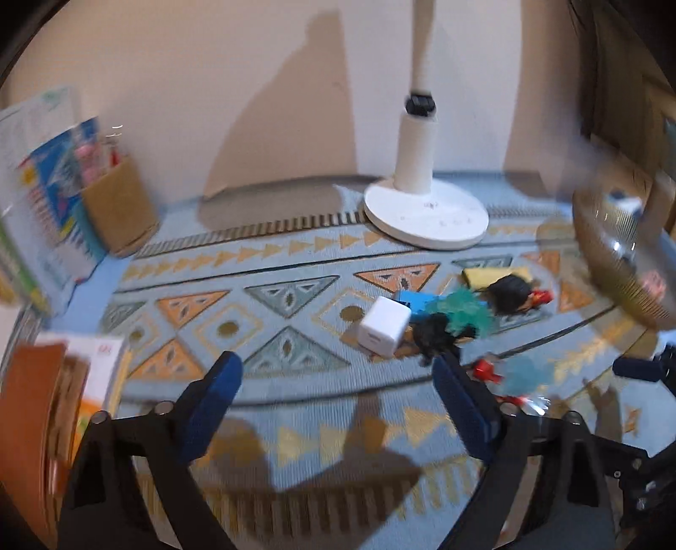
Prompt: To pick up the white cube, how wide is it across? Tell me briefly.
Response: In reality, the white cube is 0.028 m wide.

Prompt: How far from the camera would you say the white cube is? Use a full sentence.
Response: The distance between the camera and the white cube comes out to 0.159 m.

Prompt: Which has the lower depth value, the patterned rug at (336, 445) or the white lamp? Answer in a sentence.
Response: The nearer to the camera, of the patterned rug and the white lamp, is the patterned rug.

